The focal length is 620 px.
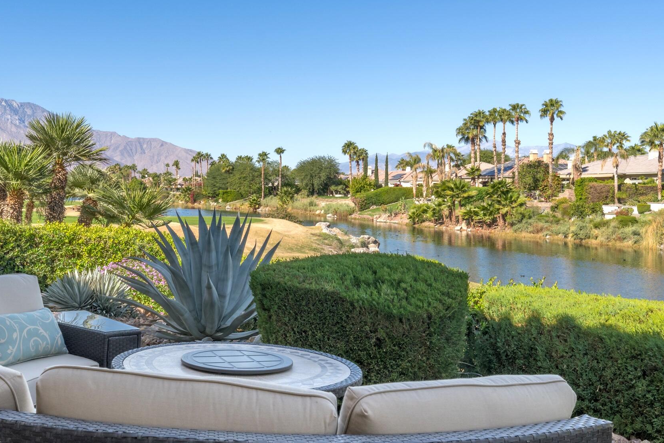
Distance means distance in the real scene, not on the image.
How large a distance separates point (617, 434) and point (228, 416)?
12.1 feet

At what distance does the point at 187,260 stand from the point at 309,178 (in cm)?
5475

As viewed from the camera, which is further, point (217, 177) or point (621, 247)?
point (217, 177)

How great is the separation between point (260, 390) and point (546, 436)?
58 cm

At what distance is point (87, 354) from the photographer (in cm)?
342

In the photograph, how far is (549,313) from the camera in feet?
15.5

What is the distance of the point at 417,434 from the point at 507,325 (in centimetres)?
363

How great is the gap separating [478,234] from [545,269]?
1294cm

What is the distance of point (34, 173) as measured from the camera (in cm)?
1132

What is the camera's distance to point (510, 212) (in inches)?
1311

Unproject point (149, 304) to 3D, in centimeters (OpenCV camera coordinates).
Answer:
(-195, 89, 641)

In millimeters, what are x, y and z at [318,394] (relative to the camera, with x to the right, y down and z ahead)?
(-35, 363, 1327)

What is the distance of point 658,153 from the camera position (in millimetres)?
43530

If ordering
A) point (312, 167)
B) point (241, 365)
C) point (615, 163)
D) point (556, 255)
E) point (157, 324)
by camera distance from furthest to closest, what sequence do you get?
point (312, 167) > point (615, 163) > point (556, 255) > point (157, 324) > point (241, 365)

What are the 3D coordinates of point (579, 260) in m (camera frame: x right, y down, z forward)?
(8.16, 1.28, 22.85)

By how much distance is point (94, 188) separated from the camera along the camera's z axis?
43.4 feet

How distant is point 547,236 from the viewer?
3122 centimetres

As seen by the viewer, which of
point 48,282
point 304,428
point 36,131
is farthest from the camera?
point 36,131

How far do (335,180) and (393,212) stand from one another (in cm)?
1958

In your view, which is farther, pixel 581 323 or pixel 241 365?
pixel 581 323

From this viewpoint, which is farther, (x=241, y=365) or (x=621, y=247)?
(x=621, y=247)

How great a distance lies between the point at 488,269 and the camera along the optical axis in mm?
19111

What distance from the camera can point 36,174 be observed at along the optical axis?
448 inches
